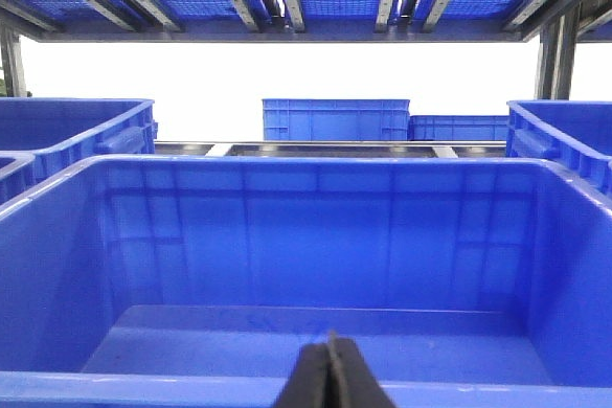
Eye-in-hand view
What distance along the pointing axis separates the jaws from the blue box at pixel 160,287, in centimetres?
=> Around 38.0 cm forward.
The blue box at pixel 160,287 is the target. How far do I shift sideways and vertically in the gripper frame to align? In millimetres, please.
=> You'd move 168 mm to the left and 161 mm down.
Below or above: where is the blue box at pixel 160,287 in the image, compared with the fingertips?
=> In the image, the blue box at pixel 160,287 is above the fingertips.
